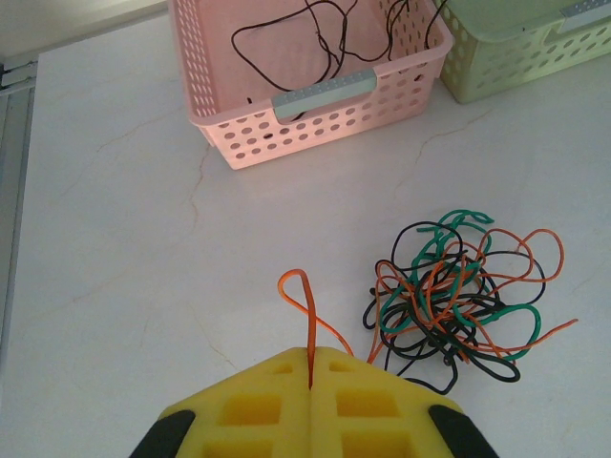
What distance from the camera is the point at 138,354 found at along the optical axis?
0.301 metres

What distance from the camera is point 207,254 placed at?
1.076 feet

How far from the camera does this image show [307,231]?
32.2cm

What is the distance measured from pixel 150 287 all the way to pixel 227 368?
0.330ft

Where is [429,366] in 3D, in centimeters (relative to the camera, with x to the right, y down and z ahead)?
(8.8, 9.8, 26.6)

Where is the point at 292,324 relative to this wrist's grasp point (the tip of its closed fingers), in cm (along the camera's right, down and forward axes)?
(-1.2, 4.0, 19.9)

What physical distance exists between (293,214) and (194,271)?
0.099 m

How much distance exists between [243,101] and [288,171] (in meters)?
0.098

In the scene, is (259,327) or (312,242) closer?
(259,327)

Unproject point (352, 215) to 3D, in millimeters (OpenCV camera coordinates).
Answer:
(40, -11, 322)

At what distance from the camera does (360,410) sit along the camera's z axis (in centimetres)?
7.4

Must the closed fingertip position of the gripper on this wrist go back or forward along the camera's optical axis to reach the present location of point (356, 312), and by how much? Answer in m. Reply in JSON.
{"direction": "forward", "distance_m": 0.195}

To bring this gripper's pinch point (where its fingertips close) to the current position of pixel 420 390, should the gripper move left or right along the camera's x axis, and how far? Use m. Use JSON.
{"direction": "right", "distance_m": 0.020}

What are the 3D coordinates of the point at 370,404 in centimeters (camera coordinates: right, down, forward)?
(1.3, 3.4, 7.3)

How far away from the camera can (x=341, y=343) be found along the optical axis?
28.1cm

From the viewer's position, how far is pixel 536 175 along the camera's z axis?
12.26 inches

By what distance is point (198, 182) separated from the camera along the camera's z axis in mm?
360

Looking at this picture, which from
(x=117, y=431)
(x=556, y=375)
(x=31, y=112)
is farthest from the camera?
(x=31, y=112)

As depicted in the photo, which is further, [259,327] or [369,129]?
[369,129]

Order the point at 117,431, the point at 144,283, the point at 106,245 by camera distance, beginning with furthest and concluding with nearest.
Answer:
the point at 106,245 > the point at 144,283 > the point at 117,431

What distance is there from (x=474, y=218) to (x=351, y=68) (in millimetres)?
197

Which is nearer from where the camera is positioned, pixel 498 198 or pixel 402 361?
pixel 402 361

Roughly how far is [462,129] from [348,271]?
0.554 feet

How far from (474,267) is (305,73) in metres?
0.254

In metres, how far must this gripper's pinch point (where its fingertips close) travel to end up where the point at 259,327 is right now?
0.210

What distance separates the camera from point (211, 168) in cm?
36.4

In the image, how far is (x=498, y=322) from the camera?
0.270m
